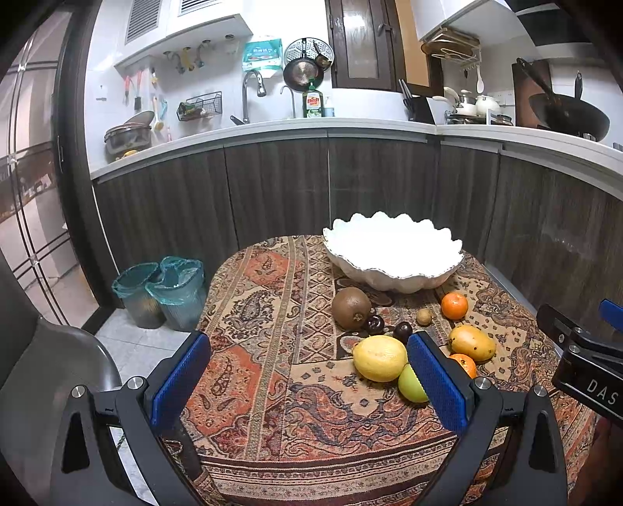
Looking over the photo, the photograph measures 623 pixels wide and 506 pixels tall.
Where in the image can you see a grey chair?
(46, 373)

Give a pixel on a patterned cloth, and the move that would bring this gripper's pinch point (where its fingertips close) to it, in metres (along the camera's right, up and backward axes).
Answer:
(272, 311), offset (-0.057, -0.039, -0.242)

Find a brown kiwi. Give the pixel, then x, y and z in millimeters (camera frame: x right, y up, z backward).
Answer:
(351, 309), at (57, -60, -316)

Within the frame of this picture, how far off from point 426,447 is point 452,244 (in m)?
0.391

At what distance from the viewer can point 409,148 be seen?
0.791 metres

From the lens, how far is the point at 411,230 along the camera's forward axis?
1.760 ft

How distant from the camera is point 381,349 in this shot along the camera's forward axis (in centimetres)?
23.6

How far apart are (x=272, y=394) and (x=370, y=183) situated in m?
0.828

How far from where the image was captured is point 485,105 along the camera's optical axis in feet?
2.511

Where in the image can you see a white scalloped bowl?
(393,252)

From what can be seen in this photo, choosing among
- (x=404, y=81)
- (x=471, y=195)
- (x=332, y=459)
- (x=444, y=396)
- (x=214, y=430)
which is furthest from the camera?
(x=404, y=81)

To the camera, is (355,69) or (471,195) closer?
(471,195)

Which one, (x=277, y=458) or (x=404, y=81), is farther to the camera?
(x=404, y=81)

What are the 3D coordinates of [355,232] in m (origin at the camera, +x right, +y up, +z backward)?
(0.109, 0.075, -0.551)

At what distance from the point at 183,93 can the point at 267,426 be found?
174.8 cm

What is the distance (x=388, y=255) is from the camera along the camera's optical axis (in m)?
0.510

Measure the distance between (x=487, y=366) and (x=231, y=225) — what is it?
0.975m

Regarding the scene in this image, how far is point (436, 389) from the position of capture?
7.4cm

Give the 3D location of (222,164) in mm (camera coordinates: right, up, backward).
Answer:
(-341, 395, -841)

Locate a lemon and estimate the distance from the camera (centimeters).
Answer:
[379,358], 23.0 centimeters

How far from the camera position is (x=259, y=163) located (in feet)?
2.767

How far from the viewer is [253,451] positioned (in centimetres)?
17.7
